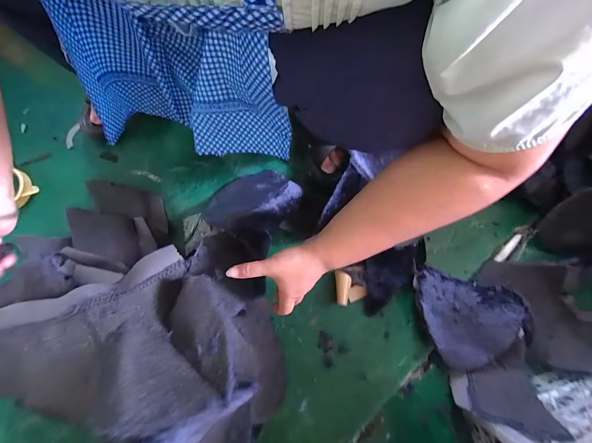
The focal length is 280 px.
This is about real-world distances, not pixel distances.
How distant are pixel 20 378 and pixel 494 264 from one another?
31.01 inches

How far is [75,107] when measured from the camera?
1.957ft

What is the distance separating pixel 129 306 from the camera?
33.3 cm

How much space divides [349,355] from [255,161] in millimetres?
426

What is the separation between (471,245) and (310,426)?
1.537ft

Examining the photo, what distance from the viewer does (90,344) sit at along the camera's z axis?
1.030 ft

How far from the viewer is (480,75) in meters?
0.158

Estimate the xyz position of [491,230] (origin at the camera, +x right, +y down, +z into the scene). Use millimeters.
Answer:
(409, 19, 579)

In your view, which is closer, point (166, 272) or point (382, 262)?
point (166, 272)

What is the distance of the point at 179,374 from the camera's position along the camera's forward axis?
0.294 meters

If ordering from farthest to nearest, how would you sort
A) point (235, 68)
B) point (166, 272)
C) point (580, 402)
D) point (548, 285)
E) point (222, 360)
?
point (548, 285) → point (580, 402) → point (166, 272) → point (235, 68) → point (222, 360)

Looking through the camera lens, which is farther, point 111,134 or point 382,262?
point 382,262

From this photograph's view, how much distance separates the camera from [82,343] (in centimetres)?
31.7

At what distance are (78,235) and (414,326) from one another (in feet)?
2.135

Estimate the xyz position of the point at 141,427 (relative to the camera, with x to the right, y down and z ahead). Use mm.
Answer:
(-130, 174, 233)

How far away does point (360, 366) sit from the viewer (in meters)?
0.507

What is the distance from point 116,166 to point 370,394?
2.210ft

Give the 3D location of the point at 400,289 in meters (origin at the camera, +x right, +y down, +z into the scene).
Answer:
(0.202, 0.132, 0.532)

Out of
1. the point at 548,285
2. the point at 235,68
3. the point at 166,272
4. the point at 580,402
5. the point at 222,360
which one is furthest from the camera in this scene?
the point at 548,285

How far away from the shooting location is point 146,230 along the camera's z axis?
520 mm

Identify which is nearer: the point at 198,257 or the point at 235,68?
the point at 235,68

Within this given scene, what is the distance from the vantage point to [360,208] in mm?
306

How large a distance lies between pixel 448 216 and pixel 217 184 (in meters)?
0.445
